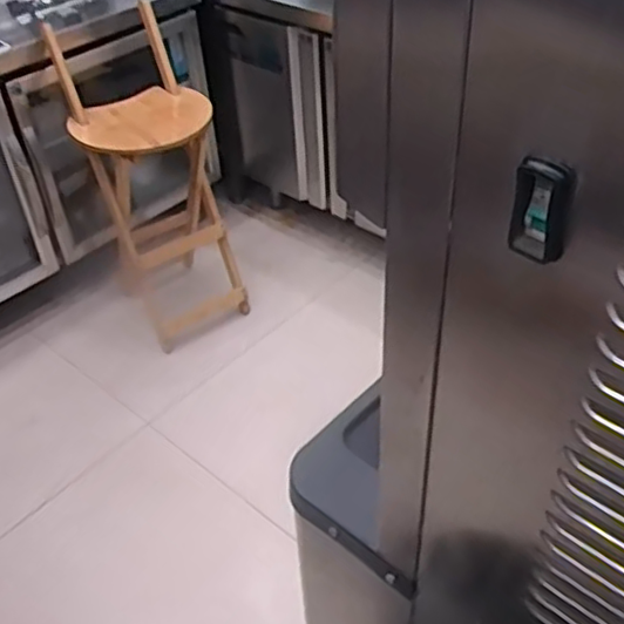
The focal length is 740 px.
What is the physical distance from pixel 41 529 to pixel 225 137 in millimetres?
1218

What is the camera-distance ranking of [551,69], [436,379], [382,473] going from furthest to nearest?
[382,473] > [436,379] > [551,69]

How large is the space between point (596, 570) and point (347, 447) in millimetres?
384

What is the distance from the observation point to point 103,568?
65.10 inches

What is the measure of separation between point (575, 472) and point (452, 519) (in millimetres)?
164

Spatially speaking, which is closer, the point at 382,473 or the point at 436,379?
the point at 436,379

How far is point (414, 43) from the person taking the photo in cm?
40.8

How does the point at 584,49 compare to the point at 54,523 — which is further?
the point at 54,523

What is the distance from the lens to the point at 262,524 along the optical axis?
1.829m

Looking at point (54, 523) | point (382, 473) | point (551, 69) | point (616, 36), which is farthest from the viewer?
point (54, 523)

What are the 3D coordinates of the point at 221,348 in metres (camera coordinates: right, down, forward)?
(-0.236, 0.095, 1.922)

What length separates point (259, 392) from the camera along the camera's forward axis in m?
1.926

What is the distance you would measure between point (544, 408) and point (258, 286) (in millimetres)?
1615

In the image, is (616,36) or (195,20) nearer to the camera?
(616,36)

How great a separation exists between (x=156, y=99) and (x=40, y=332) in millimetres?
686

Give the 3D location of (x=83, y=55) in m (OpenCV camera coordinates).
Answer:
(-0.561, -0.631, 1.805)

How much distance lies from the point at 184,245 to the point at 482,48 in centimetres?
176.3

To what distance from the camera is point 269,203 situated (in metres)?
2.444

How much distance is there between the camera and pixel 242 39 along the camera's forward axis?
2098mm

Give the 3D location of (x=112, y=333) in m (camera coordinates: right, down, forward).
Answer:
(-0.532, 0.057, 1.968)

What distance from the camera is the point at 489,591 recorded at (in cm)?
63.1

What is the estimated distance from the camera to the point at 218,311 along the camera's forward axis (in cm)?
201.3

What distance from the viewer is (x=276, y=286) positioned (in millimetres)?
2011
